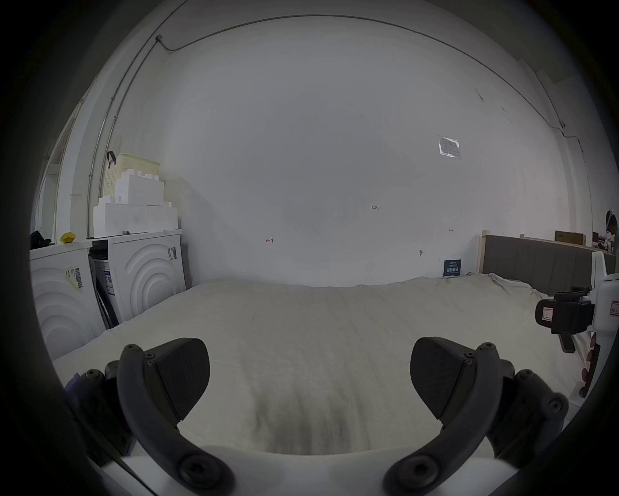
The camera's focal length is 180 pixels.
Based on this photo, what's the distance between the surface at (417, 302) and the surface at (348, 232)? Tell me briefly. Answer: Estimated: 55.3 centimetres.
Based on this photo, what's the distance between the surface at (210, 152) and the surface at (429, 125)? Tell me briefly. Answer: Estimated: 159.0 centimetres.
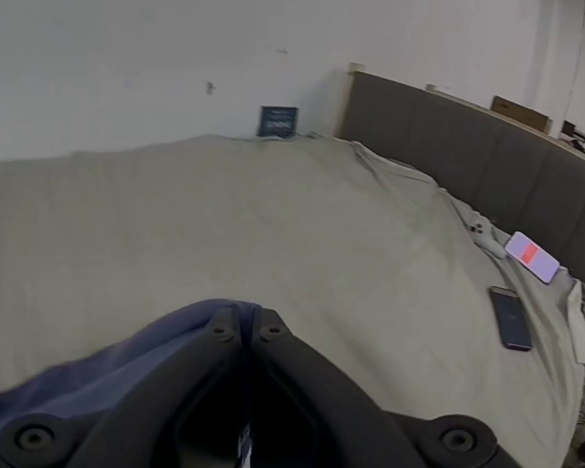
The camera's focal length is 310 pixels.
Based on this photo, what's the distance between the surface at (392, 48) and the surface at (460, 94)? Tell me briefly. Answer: Estimated: 108.5 centimetres.
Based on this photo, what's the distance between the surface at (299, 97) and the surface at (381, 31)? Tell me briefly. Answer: Estimated: 56.7 centimetres.
